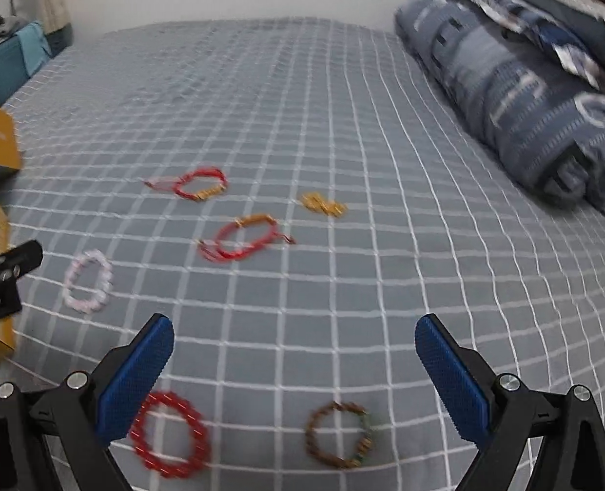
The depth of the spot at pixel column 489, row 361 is 9.8 in.
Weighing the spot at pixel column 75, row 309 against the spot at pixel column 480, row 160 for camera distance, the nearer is the spot at pixel column 75, row 309.
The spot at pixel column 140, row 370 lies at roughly 3.1 in from the camera.
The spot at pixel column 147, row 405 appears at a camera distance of 8.1 in.
